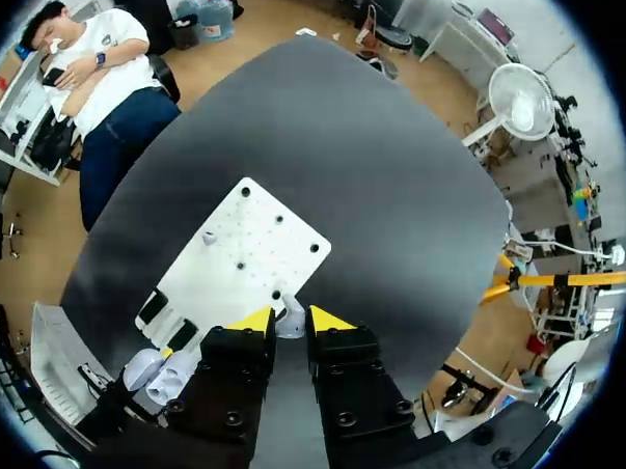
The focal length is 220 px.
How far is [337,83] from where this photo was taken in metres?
0.348

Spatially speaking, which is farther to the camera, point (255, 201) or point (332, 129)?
point (332, 129)

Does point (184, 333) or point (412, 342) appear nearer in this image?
point (184, 333)

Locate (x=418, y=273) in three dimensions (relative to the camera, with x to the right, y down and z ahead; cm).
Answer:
(17.3, 6.3, 32.5)

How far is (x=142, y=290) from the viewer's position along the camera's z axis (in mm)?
257

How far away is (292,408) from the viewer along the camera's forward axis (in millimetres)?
271

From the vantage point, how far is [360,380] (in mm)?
64

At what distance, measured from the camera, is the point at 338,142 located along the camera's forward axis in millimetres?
329

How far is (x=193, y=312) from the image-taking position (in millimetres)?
262

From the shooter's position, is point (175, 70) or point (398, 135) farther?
point (175, 70)

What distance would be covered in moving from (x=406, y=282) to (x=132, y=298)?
1.442 feet

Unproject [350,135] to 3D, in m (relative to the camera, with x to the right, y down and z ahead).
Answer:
(0.064, -0.163, 0.334)

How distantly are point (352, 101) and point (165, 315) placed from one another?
1.560 ft

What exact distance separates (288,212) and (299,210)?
1.8 cm

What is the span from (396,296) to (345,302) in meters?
0.084

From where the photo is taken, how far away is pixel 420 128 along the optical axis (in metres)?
0.365

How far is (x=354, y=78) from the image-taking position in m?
0.356

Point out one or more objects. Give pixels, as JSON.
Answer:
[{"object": "earbud", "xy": [290, 319]}]
